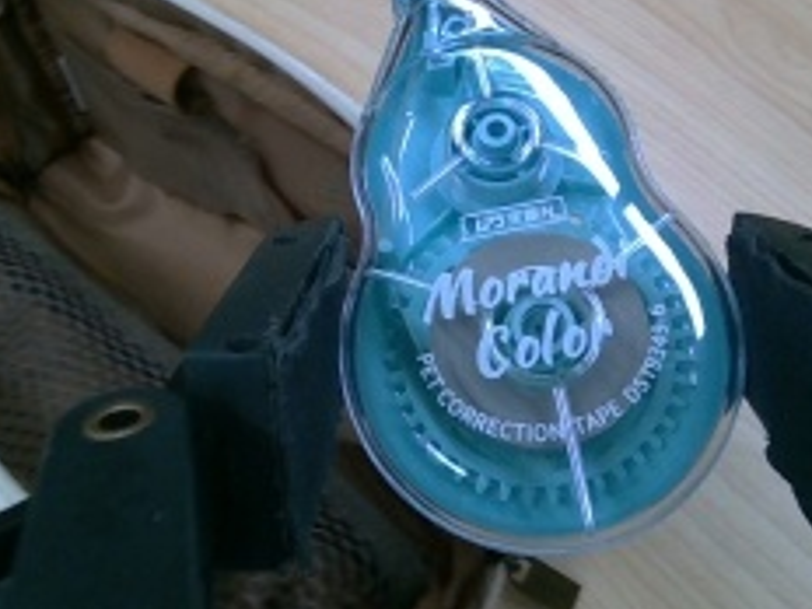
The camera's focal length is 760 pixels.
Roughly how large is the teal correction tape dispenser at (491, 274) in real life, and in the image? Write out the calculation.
Actual size: about 6.0 cm
Edges: (375, 85), (646, 526)
Apparent size = sqrt((646 - 375)^2 + (526 - 85)^2) = 518 px
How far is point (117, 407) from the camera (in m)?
0.067
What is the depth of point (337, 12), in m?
0.312
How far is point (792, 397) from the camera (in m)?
0.080
